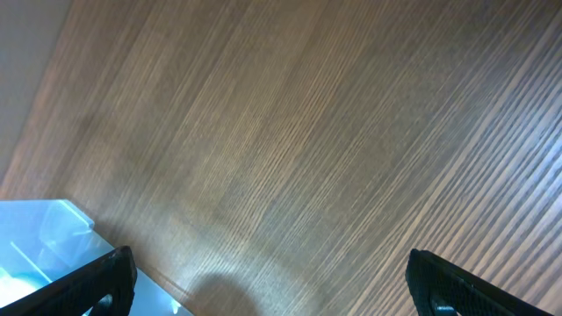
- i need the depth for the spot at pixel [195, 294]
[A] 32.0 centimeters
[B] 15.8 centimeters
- A
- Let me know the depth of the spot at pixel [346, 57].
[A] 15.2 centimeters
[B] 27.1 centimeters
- B
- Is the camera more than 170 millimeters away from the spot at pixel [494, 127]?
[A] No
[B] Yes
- B
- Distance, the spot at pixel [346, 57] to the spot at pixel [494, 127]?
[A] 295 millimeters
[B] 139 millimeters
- B
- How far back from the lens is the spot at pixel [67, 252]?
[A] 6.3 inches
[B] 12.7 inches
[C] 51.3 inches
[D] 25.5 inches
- B
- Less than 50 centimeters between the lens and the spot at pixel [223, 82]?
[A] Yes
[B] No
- A
